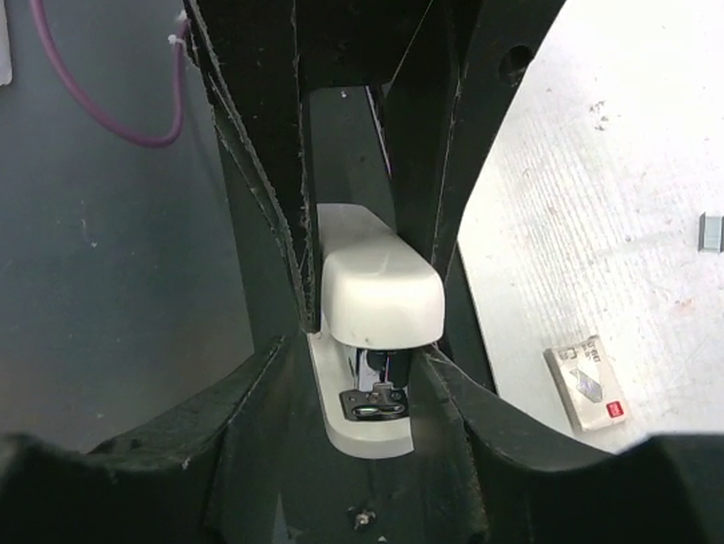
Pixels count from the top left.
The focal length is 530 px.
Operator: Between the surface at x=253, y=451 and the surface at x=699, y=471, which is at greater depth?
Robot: surface at x=253, y=451
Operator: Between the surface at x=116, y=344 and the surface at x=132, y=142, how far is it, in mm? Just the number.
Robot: 183
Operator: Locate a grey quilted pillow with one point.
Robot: No grey quilted pillow in view
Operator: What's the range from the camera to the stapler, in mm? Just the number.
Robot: 122
